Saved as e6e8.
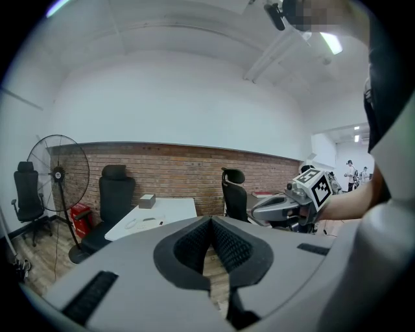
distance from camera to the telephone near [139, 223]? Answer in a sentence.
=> In camera coordinates, the telephone near [139, 223] has a depth of 21 inches.
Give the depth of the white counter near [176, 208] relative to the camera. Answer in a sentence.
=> The distance from the camera to the white counter near [176, 208] is 36 inches.
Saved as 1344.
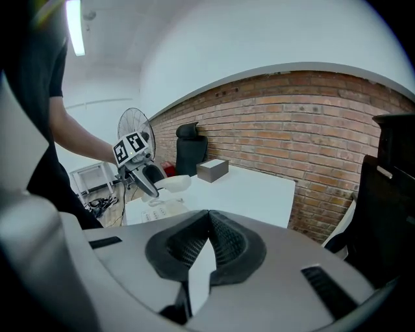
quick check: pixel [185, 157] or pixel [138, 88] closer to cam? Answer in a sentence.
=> Of pixel [185, 157] and pixel [138, 88], the one in front from the camera's view is pixel [185, 157].
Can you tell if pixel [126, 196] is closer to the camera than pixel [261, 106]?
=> no
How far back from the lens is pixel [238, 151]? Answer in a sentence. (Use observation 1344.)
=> Pixel [238, 151] has a depth from the camera of 32 inches.
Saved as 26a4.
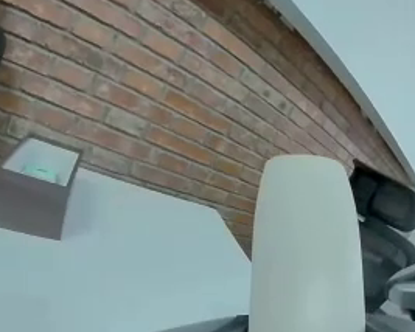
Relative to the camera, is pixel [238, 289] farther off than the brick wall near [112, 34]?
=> no
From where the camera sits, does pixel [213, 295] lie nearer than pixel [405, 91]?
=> yes
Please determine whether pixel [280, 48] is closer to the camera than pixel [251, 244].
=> yes
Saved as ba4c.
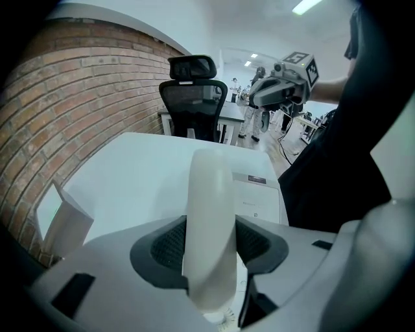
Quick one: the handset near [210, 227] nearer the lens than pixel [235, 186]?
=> yes
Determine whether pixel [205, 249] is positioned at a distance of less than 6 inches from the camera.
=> yes
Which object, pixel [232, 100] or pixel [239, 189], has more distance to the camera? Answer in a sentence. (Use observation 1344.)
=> Of the pair pixel [232, 100] and pixel [239, 189], the one farther out is pixel [232, 100].
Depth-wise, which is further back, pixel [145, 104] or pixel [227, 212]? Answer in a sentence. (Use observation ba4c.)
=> Between pixel [145, 104] and pixel [227, 212], the more distant from the lens is pixel [145, 104].
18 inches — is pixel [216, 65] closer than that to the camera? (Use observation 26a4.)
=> no
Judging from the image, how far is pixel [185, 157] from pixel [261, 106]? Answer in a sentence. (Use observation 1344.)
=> As the crow flies, pixel [185, 157] to pixel [261, 106] is 35 inches.
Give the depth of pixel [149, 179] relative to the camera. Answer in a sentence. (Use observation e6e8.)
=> The camera sees pixel [149, 179] at a depth of 45 inches.
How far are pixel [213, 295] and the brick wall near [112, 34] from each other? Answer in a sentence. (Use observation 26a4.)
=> The real-world distance between pixel [213, 295] and the brick wall near [112, 34] is approximately 27 inches.
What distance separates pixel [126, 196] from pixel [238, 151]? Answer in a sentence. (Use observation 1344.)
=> Pixel [126, 196] and pixel [238, 151] sit about 88 inches from each other.
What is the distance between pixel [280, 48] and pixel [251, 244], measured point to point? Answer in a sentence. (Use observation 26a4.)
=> The real-world distance between pixel [280, 48] and pixel [251, 244] is approximately 33 inches.
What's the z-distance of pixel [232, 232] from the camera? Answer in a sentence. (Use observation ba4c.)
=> The z-distance from the camera to pixel [232, 232] is 3 inches.
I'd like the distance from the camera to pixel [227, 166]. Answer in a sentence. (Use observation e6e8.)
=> As far as I can tell, pixel [227, 166] is 56 inches from the camera.
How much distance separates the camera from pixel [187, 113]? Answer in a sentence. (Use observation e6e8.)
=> Along the camera's viewing axis, pixel [187, 113] is 45 inches out.
